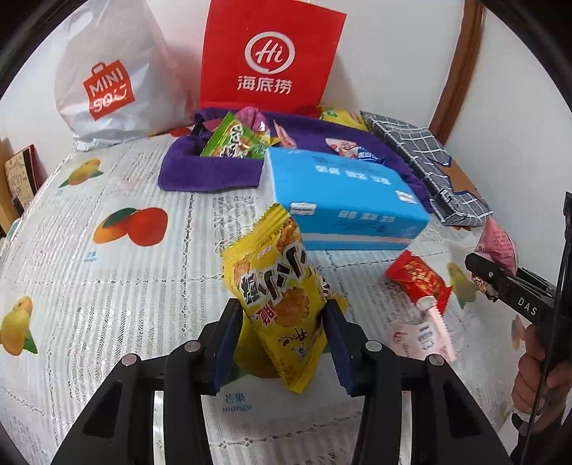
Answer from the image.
1. How far away from the viewer does point column 157, row 179 sit, in cm? Reply in plain English.
22.4 cm from the camera.
2. How far away from the viewer does point column 323, row 333 sit, in cm? Reply in plain English.
11.4 cm from the camera.
3. How far away from the viewer does point column 358, row 216 sit, in cm? Reply in plain English.
16.5 cm from the camera.
4. How far away from the viewer does point column 462, row 246 sit, in cm? Reply in plain English.
26.1 cm from the camera.
5. How far away from the viewer does point column 304, row 385 sit, in cm? Reply in plain English.
11.0 cm from the camera.
6. How far away from the viewer does point column 246, row 72 sit, in cm? Reply in plain English.
28.4 cm from the camera.
